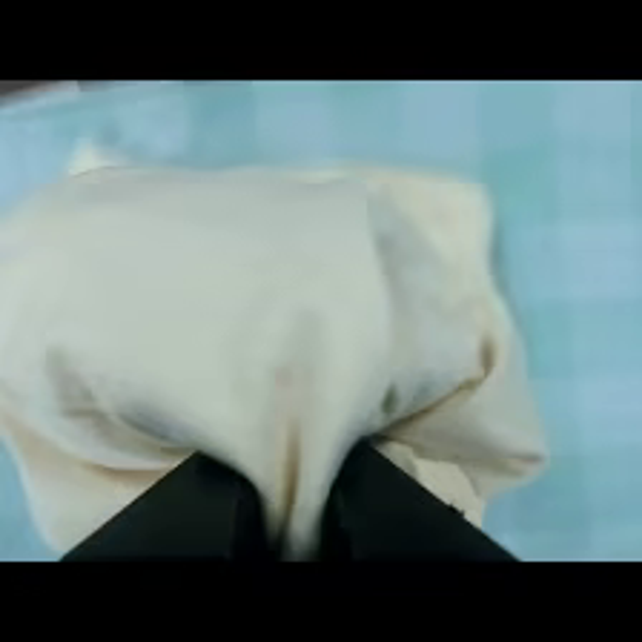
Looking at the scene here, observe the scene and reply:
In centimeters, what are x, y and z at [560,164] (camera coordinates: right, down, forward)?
(14.3, -9.2, 37.8)

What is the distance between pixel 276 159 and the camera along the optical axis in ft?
1.282

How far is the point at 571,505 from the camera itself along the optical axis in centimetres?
37.1

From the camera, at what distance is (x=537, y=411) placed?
0.372m

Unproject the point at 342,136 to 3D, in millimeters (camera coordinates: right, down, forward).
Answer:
(25, -111, 389)

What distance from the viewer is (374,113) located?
0.388 meters

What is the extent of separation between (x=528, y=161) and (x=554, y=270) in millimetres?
62

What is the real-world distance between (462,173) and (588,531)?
207 mm

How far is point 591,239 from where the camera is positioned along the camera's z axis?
372 mm

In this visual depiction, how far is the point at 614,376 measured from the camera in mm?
368

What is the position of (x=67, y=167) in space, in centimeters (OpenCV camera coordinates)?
(-13.4, -9.6, 40.0)

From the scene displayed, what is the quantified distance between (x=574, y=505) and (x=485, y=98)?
229 mm

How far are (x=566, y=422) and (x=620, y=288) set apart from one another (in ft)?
0.255

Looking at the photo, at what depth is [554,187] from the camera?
14.83 inches

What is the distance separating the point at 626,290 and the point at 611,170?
0.067 meters

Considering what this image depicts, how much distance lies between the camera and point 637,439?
1.207ft

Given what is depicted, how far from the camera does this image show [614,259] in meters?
0.370
